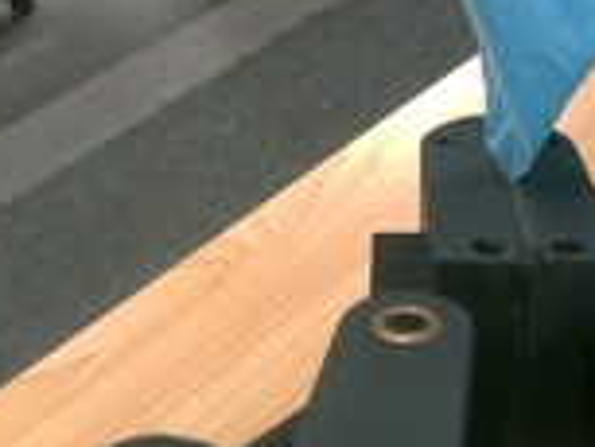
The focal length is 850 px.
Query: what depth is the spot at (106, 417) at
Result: ~14.5 inches
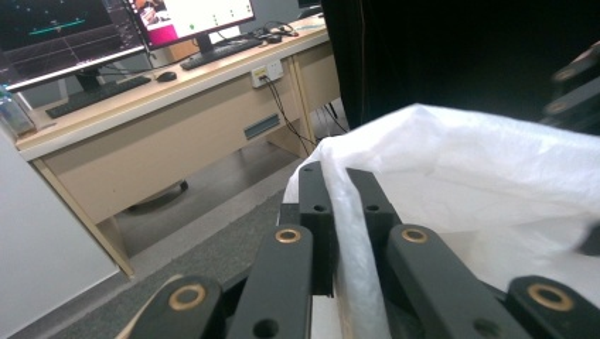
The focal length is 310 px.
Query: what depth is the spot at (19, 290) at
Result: ~46.0 inches
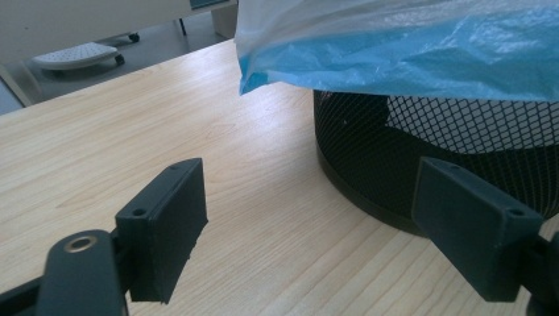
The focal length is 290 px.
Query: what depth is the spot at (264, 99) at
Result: ~12.3 inches
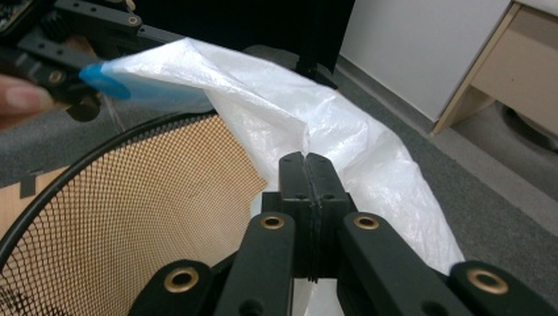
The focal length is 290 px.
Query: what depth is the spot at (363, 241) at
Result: ~2.4 inches
